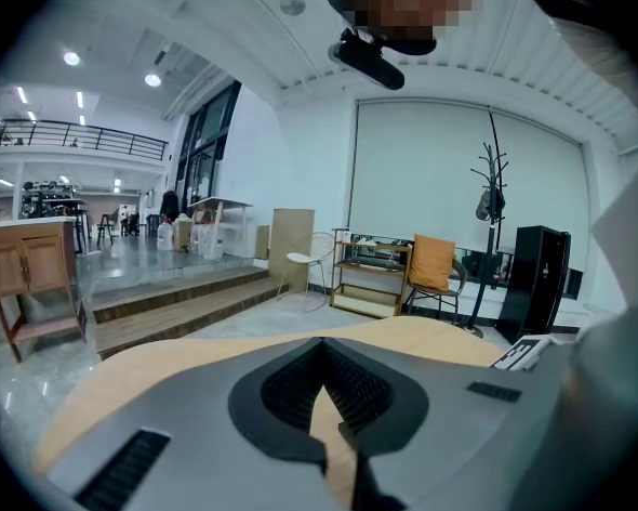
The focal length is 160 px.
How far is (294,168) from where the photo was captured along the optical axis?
197.8cm

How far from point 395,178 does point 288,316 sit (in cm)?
183.3

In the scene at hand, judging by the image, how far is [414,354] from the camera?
330 mm

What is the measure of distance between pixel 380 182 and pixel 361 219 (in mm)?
485

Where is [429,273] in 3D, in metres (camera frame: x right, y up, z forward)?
(0.947, -0.150, 1.234)

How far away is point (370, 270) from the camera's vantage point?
139.0 centimetres

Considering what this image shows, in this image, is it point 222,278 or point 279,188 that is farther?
point 279,188

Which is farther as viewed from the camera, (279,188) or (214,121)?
(214,121)

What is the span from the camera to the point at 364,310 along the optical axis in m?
1.45

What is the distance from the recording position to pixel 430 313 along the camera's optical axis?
1444 mm

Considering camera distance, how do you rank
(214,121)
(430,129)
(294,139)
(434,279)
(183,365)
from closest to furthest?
1. (183,365)
2. (434,279)
3. (430,129)
4. (294,139)
5. (214,121)

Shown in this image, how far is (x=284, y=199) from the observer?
2071mm

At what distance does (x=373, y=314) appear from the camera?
4.619 feet

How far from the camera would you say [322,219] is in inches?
73.72

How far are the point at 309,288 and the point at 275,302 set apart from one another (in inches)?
22.50

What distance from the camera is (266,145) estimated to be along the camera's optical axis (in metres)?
2.14

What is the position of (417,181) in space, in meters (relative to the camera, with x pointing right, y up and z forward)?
(1.094, 0.829, 1.565)

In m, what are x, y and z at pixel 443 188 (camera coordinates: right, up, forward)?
(1.353, 0.731, 1.452)

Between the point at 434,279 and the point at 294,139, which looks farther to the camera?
the point at 294,139

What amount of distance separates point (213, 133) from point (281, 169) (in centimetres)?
310.1

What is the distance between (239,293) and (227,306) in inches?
10.89

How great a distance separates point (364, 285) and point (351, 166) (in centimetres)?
141.4

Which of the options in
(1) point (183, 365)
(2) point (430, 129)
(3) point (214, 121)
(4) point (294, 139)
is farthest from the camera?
(3) point (214, 121)
